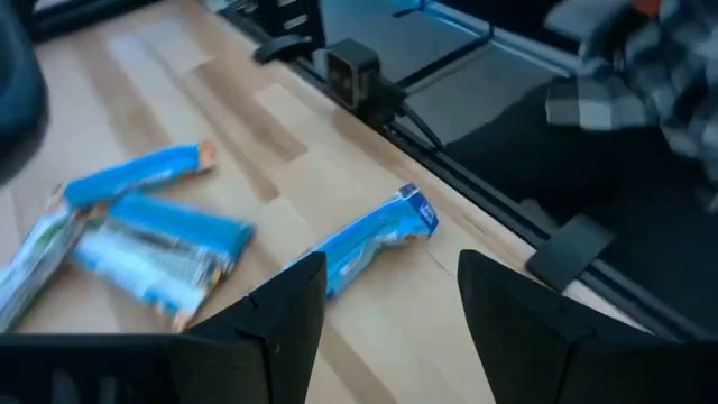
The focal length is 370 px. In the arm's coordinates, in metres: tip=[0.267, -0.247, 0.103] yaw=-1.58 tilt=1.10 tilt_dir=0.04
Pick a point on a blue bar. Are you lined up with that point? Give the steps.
Blue bar: at (370, 238)
Spot straight below the gripper: (401, 384)
Gap right in the image: about -0.013 m
Gap up in the image: about 0.076 m
Image right, in the arm's axes = (cos(yaw), sin(yaw)) = (cos(-1.58), sin(-1.58)) = (-0.009, -1.000)
Image up, in the arm's axes = (-sin(yaw), cos(yaw)) = (1.000, -0.009)
Move = gap right * image right + gap up * image up = -0.013 * (-0.009, -1.000) + 0.076 * (1.000, -0.009) = (0.076, 0.012) m
New position = tip + move = (0.267, -0.247) + (0.076, 0.012) = (0.343, -0.235) m
Distance to move = sqrt(0.076^2 + 0.012^2) = 0.077 m
Lined up (within 0.02 m)? 0.077 >= 0.02, so no
